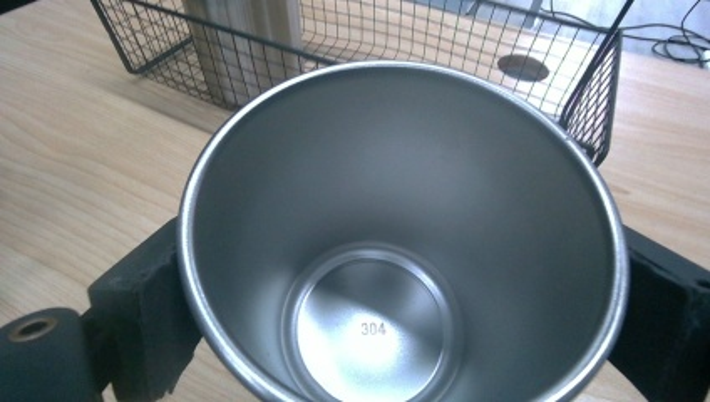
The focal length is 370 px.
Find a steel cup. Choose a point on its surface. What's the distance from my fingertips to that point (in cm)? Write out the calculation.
Where the fingertips would meet: pixel (383, 221), depth ≈ 11.2 cm
Steel cup: pixel (402, 233), depth ≈ 11.4 cm
Ahead = object depth - fingertip depth = 11.4 - 11.2 = 0.2 cm
Right of the fingertips ≈ 0.6 cm
Down from the fingertips ≈ 0.4 cm
Straight-line distance = √(ahead² + right² + down²) = √(0.2² + 0.6² + 0.4²) = 0.7 cm
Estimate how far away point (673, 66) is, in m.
0.37
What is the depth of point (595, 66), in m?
0.28
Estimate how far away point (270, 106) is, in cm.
8.0
